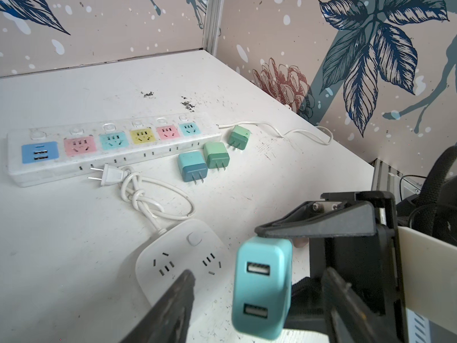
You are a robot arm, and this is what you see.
Which of the white square socket block near (189, 248) or the blue square socket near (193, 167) sits with a smaller gap to the image's upper border?
Answer:
the blue square socket
Judged from the camera's view, is the sentence 'the blue square socket is not on the gripper's right' false or true?
Answer:
true
If something were placed exactly halfway between the white square socket block near (189, 248) and the light blue plug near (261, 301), would it appear to the right of the white square socket block near (189, 248)?
Answer:
yes
If I nudge the white square socket block near (189, 248) away from the light blue plug, which way does it travel in the photo, right or left?
Answer:
left
Assuming the light blue plug and the white square socket block near (189, 248) were identical in real size, which would cover fewer pixels, the white square socket block near (189, 248) or the light blue plug?
Answer:
the white square socket block
By the rule that equal-sized things look smaller with distance, which of two equal-sized objects at these positions would seem smallest, the light blue plug or the white square socket block near (189, 248)?
Answer:
the white square socket block
